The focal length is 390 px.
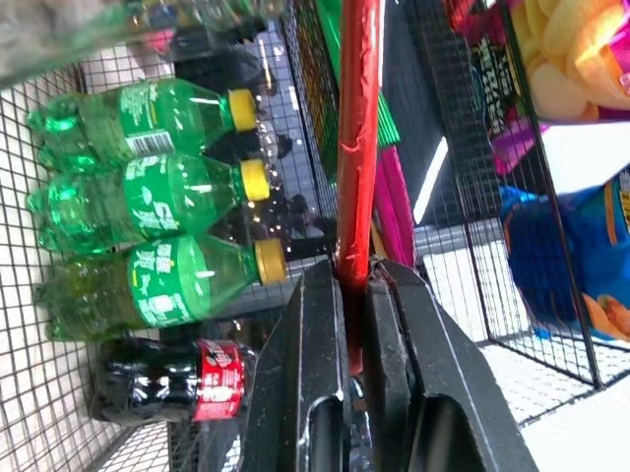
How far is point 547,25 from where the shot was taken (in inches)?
8.35

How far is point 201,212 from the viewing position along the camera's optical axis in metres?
0.267

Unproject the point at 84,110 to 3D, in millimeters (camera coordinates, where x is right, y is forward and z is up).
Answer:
(-159, 269, 87)

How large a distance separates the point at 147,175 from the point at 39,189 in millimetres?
75

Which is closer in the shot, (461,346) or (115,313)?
(461,346)

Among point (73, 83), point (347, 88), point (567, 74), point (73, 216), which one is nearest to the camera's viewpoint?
point (347, 88)

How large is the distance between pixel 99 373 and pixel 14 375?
5.8 centimetres

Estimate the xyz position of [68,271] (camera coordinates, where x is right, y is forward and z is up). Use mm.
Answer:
(-160, 253, -25)

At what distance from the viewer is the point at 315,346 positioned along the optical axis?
0.064 metres

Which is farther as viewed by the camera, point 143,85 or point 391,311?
point 143,85

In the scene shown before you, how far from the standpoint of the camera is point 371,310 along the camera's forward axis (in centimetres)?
7.3

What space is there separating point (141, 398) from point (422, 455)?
25.8 cm

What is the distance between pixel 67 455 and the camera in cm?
24.2

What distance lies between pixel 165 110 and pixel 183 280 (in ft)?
0.393

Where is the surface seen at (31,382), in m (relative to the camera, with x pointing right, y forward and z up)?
(-0.165, 0.226, -0.087)

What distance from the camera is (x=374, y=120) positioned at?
0.219 ft

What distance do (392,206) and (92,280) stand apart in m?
0.202

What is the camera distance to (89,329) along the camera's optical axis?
248 mm

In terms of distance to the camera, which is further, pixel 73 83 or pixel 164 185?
pixel 73 83

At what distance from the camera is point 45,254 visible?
26.4 cm

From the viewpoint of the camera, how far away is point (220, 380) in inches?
11.55

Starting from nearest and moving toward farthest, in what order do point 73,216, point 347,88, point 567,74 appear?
point 347,88 → point 567,74 → point 73,216
